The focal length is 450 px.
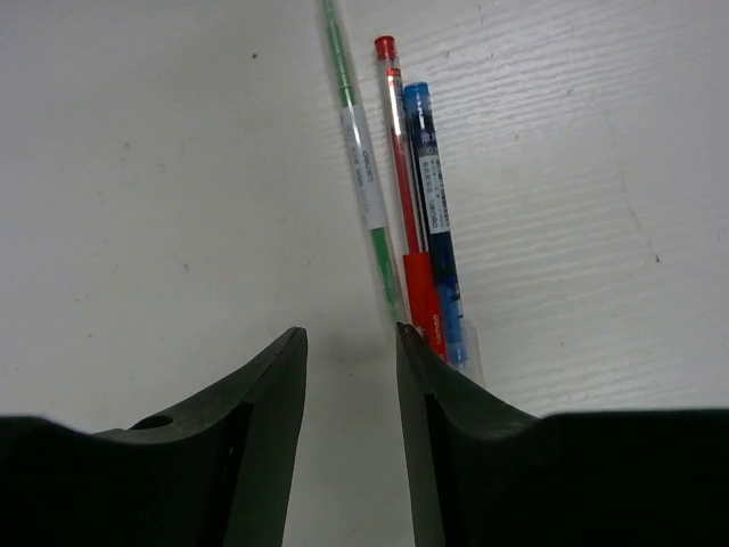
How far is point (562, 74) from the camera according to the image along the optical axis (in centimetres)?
17.0

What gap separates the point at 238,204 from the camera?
0.19 m

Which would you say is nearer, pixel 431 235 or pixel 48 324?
pixel 431 235

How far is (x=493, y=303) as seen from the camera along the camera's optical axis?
18.4 cm

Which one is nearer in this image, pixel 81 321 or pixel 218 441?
pixel 218 441

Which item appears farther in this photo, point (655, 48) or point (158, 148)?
point (158, 148)

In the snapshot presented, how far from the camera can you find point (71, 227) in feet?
0.67

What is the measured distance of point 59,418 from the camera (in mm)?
217

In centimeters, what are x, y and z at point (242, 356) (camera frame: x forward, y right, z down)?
(20.1, -5.6, 3.5)

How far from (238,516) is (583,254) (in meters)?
0.16

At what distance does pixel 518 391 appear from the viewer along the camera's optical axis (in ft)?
0.61

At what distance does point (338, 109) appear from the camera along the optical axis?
183 mm

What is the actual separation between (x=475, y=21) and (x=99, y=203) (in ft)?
0.58

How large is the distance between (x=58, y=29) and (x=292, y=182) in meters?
0.12

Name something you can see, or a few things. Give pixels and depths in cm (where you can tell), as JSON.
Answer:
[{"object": "thin red pen", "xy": [404, 182], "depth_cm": 17.7}, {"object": "thin see-through green pen", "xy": [363, 172]}, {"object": "dark blue pen", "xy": [433, 205], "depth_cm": 17.5}]

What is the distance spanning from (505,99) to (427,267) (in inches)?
2.82

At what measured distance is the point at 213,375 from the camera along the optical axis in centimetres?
20.4

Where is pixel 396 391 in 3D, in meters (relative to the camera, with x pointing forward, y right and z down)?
(0.193, 0.013, 0.049)
